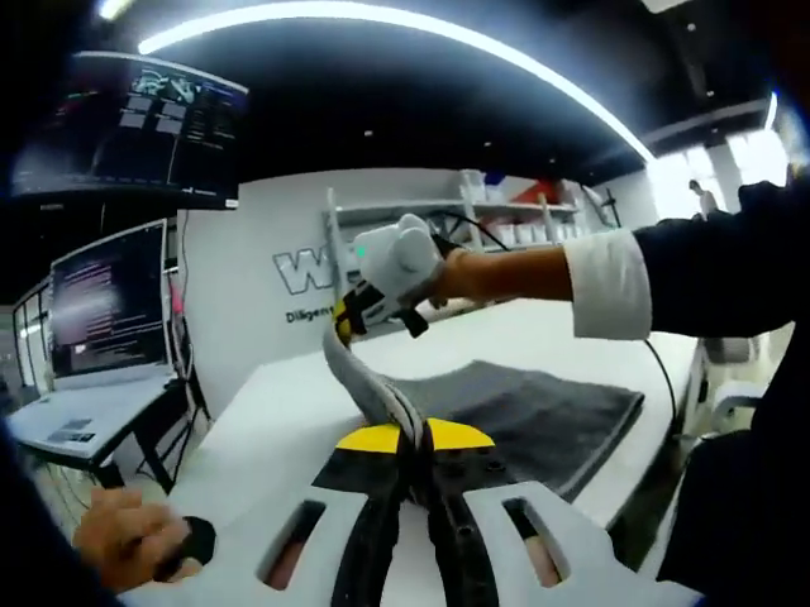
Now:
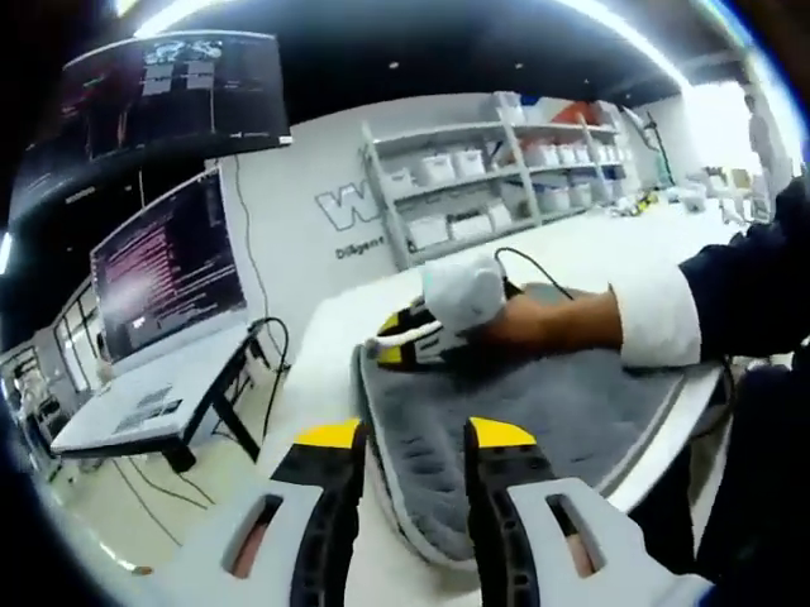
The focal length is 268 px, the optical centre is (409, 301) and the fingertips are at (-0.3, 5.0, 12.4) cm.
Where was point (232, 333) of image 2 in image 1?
[152, 384]
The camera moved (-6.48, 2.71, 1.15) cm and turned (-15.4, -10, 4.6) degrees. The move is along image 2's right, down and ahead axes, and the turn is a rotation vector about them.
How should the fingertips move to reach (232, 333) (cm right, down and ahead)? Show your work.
Same point in image 1: (152, 384)
Lens distortion: too large to triangulate
Estimated depth ~ 28.2 cm
Right of the camera ~ -22.2 cm
Down from the camera ~ 3.9 cm
Offset = (right, down, depth) - fingertips = (-22.2, 3.9, 28.2) - (-0.3, 5.0, 12.4) = (-21.9, -1.1, 15.8) cm
Between the fingers? no
